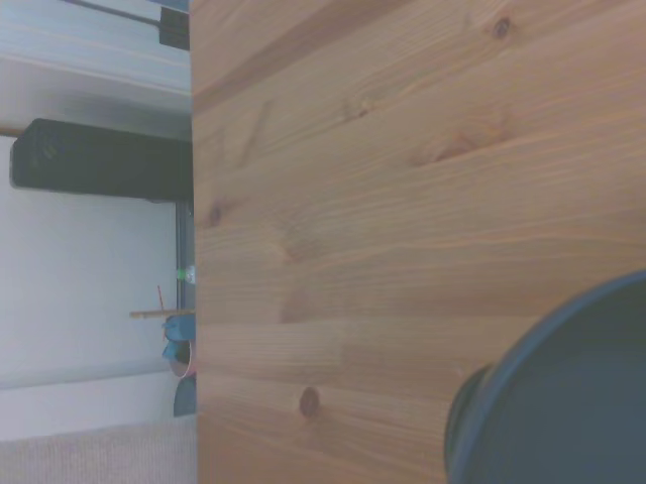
How much farther off is point (51,144) than point (348,468)?
A) 1.27 meters
B) 0.36 meters
C) 0.68 meters
D) 0.20 meters
A) 1.27 meters
Point (232,43) is how far from the camera?
A) 1.77 meters
B) 0.58 meters
C) 1.02 meters
B) 0.58 meters
Does point (171,329) fall at a range of less than 4 meters from the camera?
A) Yes
B) No
A) Yes
Can you tell how much farther the camera is from point (129,349) than from point (386,439)?
A) 1.73 meters
B) 2.52 meters
C) 5.32 meters
D) 3.66 meters
A) 1.73 meters
Distance from point (232,43) to point (129,349)?
A) 3.81 meters
B) 1.74 meters
B) 1.74 meters
how far is it point (624,92) to point (171,329)
A) 0.95 meters
B) 3.81 meters
C) 1.90 meters
C) 1.90 meters
Based on this photo, what's the distance between point (386,439) and point (51,144)?
A) 0.76 meters
B) 6.56 meters
C) 1.56 meters
D) 3.20 meters
C) 1.56 meters
